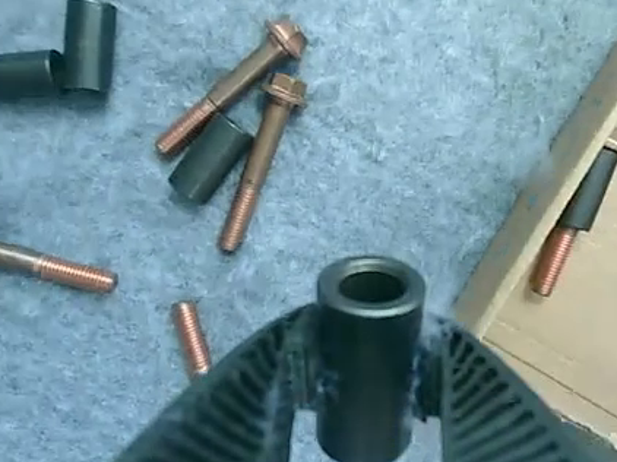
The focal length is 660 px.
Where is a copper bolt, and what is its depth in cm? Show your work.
Pixel: (284, 43)
Edge pixels: (159, 136), (298, 27)
Size in the image = √((298 − 159)² + (136 − 27)²) = 177 px
Actual size ≈ 7.2 cm
Distance from the camera = focal length × actual size ÷ size in the image = 660 × 7.2 ÷ 177 = 26.8 cm
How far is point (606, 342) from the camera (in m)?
0.29
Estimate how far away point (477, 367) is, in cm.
10.8
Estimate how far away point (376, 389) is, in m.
0.11
